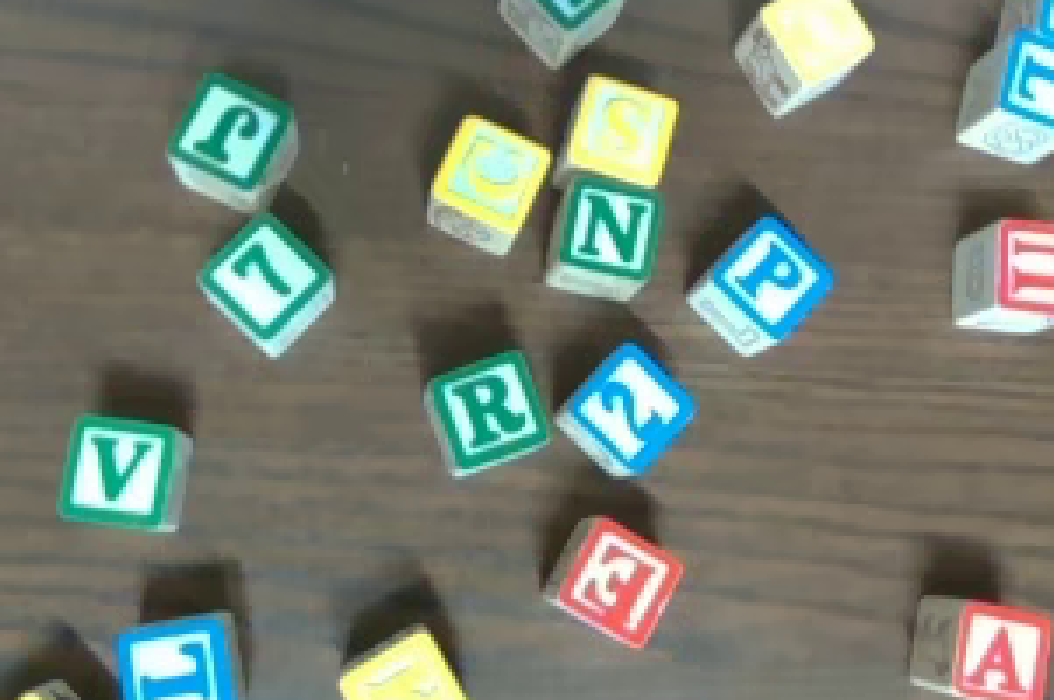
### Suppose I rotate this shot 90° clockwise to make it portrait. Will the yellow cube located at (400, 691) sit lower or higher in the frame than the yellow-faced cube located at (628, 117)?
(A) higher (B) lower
A

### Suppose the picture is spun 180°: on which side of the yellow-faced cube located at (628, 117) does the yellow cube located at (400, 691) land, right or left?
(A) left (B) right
B

